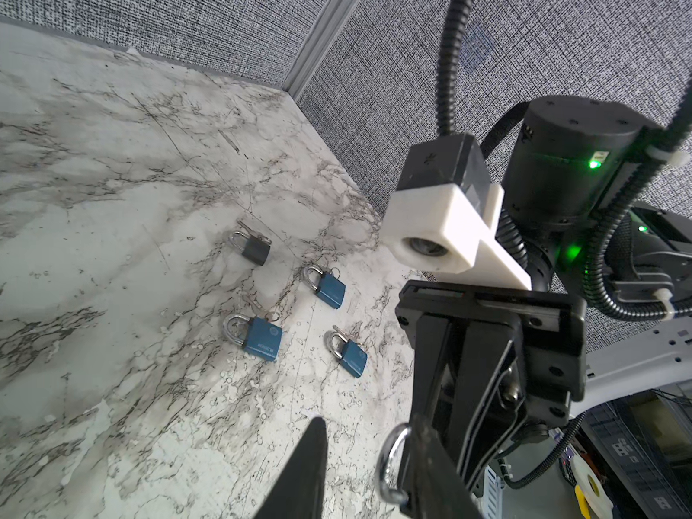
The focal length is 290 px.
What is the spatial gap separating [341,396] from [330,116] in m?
0.648

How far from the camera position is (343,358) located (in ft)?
1.232

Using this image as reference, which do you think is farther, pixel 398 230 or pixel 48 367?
pixel 48 367

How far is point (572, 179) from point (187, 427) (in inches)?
12.68

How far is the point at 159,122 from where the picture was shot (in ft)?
1.335

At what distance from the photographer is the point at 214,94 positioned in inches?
20.65

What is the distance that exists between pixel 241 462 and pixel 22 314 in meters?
0.191

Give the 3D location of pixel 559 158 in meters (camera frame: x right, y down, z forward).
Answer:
(0.120, -0.053, 0.155)

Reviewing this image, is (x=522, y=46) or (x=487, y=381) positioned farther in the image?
(x=522, y=46)

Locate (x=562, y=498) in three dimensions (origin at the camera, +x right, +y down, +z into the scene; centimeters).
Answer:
(44.5, 46.0, 55.3)

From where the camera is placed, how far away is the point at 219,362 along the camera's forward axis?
0.949ft

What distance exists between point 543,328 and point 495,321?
26mm

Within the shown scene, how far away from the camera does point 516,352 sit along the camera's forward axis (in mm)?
135

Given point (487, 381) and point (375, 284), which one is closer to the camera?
point (487, 381)

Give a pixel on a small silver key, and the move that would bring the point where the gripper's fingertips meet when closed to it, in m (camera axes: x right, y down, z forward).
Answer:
(248, 235), offset (-0.135, -0.082, 0.307)

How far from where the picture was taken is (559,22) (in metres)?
0.511

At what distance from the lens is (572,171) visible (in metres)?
0.154

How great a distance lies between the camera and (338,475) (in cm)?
30.0
